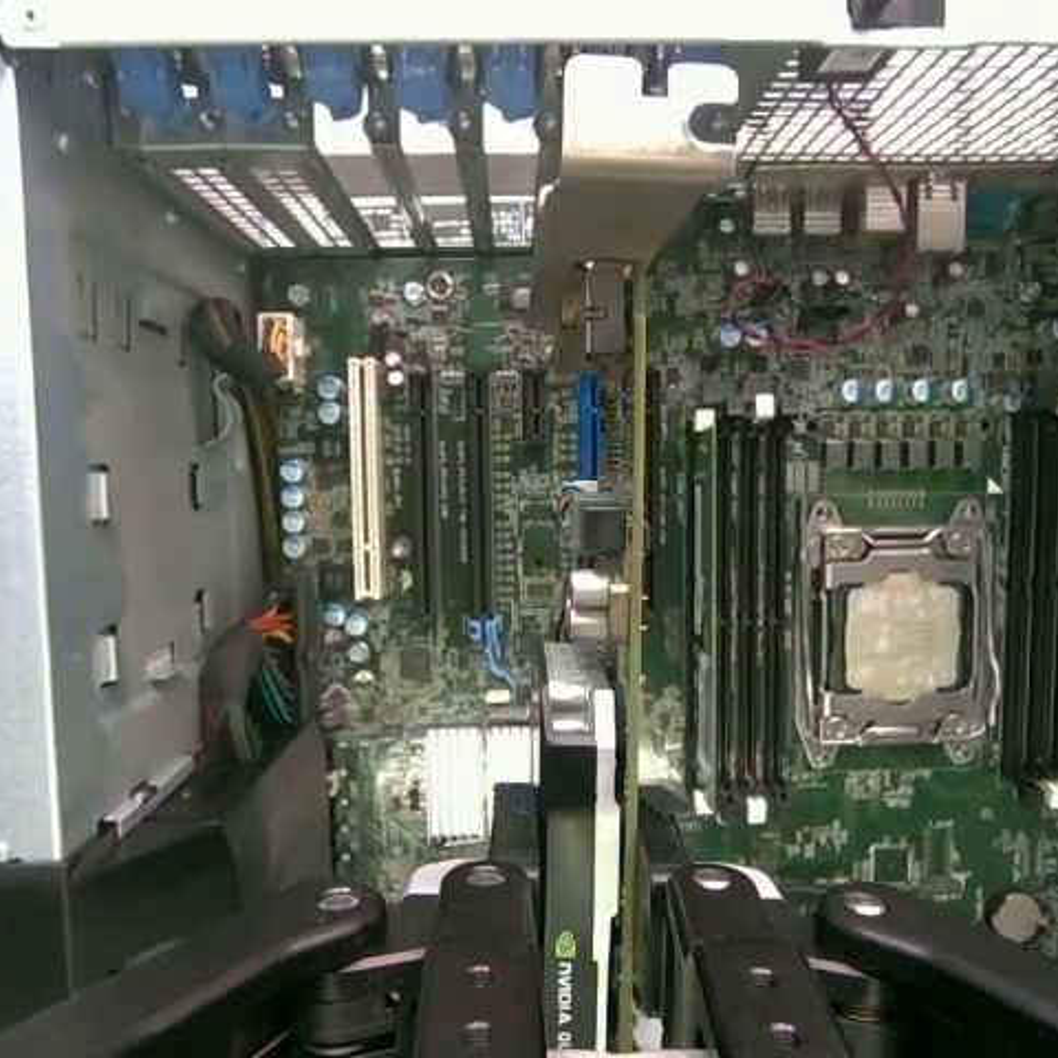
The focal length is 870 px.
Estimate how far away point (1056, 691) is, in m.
0.331
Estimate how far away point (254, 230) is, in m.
0.278
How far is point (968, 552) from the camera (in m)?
0.324
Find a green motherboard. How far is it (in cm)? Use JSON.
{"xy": [898, 331], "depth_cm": 32.2}
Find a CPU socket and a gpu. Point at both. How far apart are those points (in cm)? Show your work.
CPU socket: at (904, 629), depth ≈ 32.4 cm
Gpu: at (580, 750), depth ≈ 12.8 cm
Difference in the image plane ≈ 13.0 cm
Depth difference = 32.4 - 12.8 = 19.6 cm
Total distance = √(difference in the image plane² + depth difference²) = √(13.0² + 19.6²) = 23.5 cm
